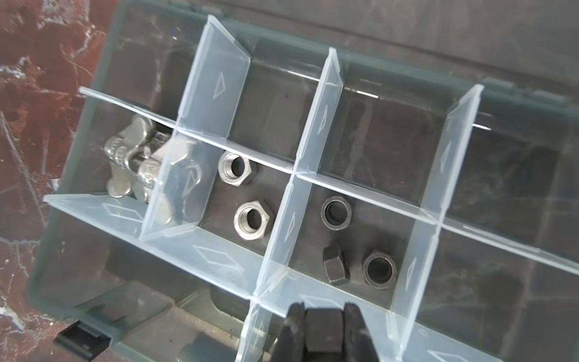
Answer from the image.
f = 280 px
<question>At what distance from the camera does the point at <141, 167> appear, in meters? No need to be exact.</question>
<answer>About 0.19 m.</answer>
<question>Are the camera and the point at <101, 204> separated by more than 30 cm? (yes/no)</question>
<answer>No.</answer>
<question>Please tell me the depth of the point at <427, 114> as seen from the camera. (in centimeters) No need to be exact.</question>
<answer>About 17 cm.</answer>
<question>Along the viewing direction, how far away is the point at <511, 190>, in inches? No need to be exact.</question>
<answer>About 6 in.</answer>
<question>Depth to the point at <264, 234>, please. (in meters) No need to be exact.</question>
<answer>About 0.20 m.</answer>
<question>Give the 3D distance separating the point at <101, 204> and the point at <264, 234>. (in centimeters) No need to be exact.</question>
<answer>About 11 cm.</answer>
